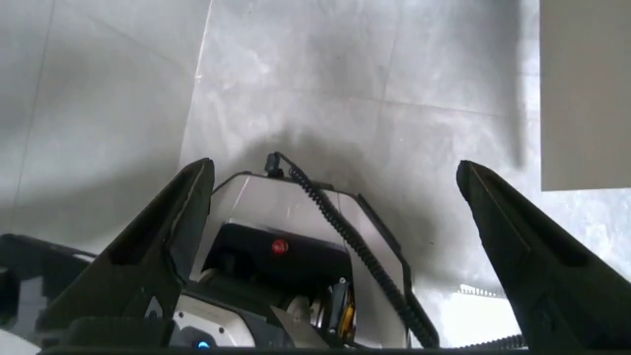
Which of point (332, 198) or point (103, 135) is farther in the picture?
point (103, 135)

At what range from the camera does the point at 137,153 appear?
816 millimetres

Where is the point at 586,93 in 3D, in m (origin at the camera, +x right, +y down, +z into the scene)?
(0.366, -0.113, 0.429)

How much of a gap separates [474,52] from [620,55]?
1.269 feet

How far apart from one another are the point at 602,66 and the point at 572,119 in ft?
0.27

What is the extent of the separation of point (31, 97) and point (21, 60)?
6.3 cm

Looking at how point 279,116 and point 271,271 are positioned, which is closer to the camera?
point 271,271

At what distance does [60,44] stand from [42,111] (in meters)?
0.13

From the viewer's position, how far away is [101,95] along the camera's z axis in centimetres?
70.5

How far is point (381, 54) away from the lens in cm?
80.0

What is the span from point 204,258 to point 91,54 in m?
0.49

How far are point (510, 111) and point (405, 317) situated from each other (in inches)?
19.43

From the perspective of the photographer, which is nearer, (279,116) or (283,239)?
(283,239)

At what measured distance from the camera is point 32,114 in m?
0.59

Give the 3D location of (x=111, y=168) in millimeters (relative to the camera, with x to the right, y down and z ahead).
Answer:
(-479, -21, 762)

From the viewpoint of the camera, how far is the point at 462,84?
73.1 centimetres

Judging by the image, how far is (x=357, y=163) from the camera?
0.79m

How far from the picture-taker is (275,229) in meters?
0.57

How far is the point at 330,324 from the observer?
0.50 m

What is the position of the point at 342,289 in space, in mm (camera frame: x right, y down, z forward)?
(47, 181, 520)

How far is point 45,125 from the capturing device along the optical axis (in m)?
0.62
